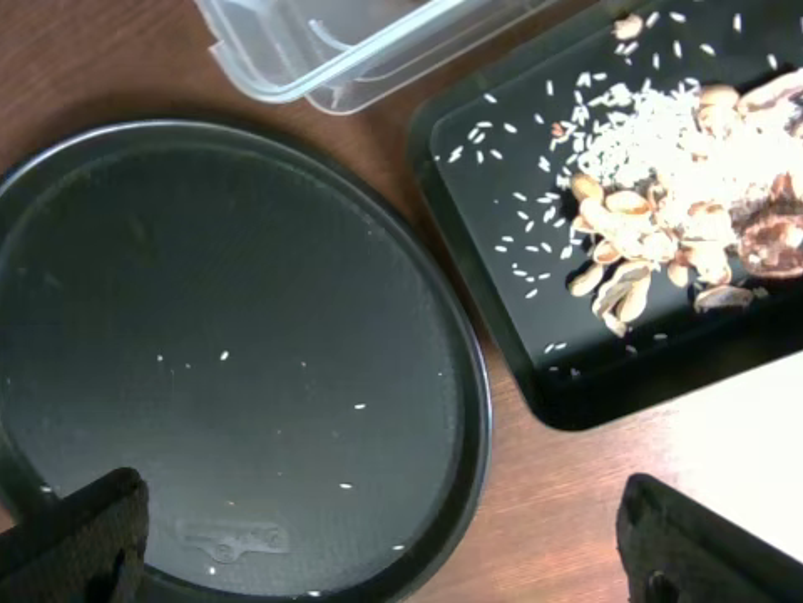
How far off is the tray at (591, 379) from the hand's fingertips? In mm, please. Tell me briefly.
=> Measured at the fingertips, my distance to the tray at (591, 379) is 250 mm.
